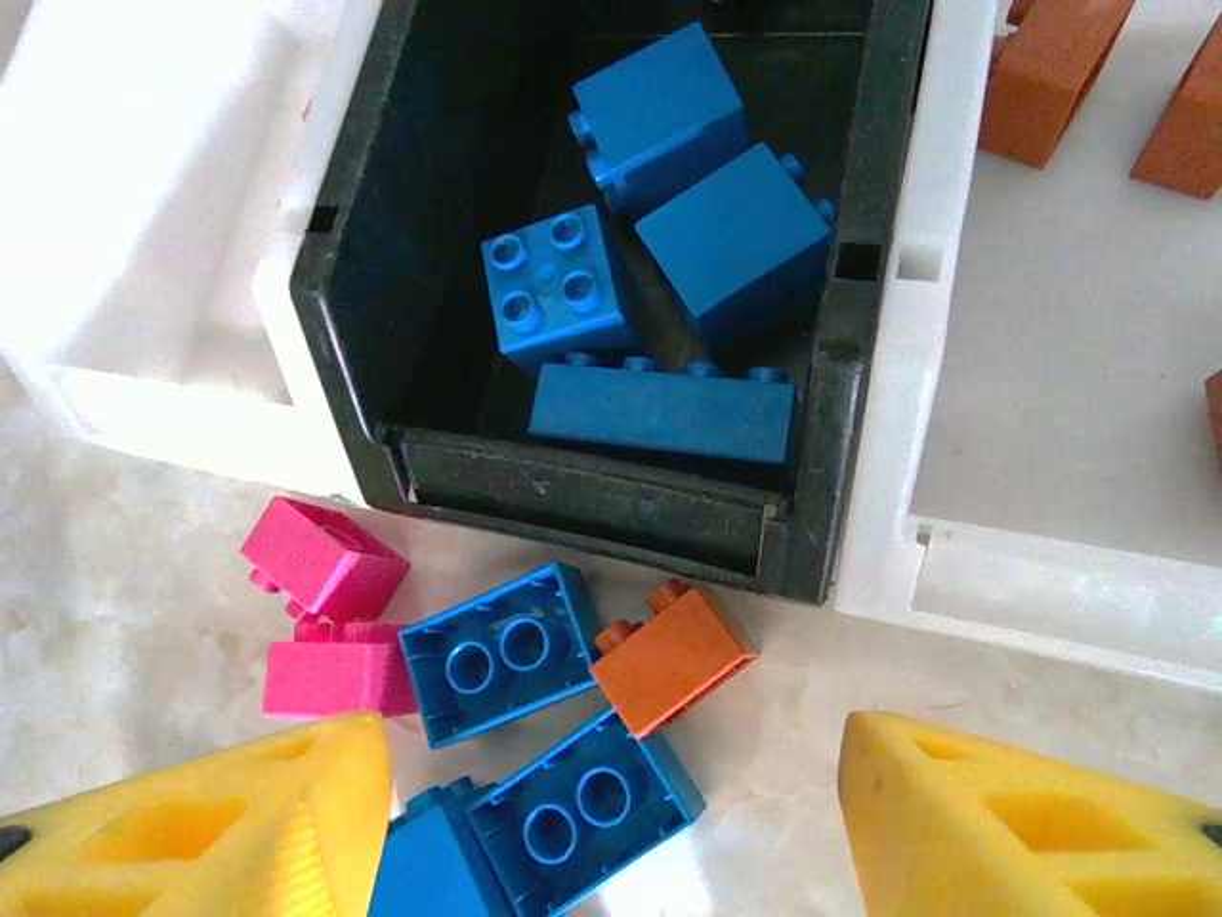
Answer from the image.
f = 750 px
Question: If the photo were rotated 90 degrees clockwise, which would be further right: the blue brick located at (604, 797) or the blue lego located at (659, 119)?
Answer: The blue lego

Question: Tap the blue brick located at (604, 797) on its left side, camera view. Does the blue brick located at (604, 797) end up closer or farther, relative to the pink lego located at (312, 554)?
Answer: Farther

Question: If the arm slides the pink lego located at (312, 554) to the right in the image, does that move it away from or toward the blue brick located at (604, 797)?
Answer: Toward

